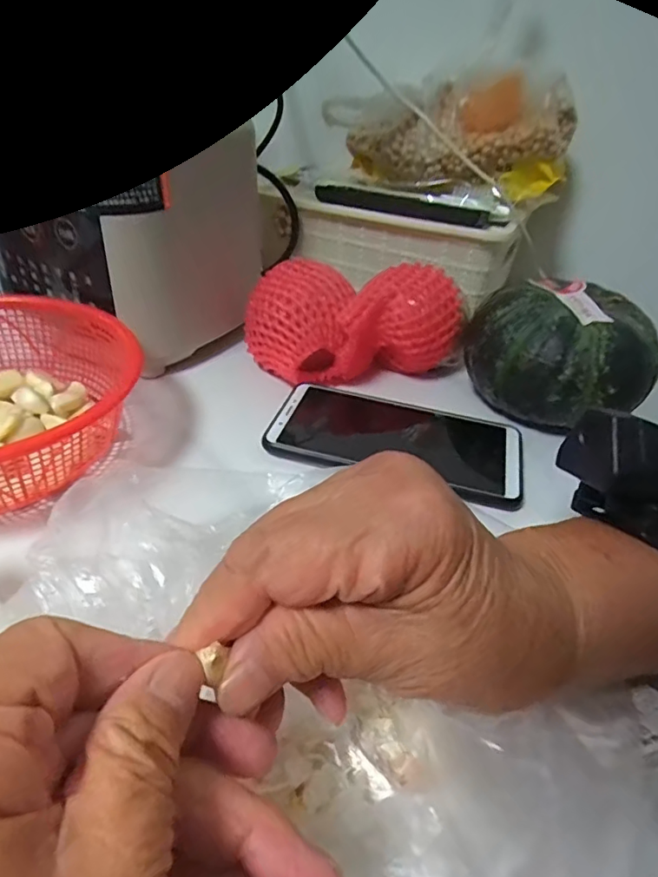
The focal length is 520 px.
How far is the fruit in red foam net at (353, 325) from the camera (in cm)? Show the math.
Opposite edges: (244, 321), (462, 321)
Real size ≈ 15.9 cm
Size in pixels = 462 − 244 = 218 px
Distance from the camera = focal length × real size / size in pixels = 520 × 15.9 / 218 = 37.9 cm
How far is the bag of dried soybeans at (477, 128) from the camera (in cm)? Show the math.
Opposite edges: (326, 122), (577, 122)
Real size ≈ 21.4 cm
Size in pixels = 577 − 326 = 251 px
Distance from the camera = focal length × real size / size in pixels = 520 × 21.4 / 251 = 44.3 cm
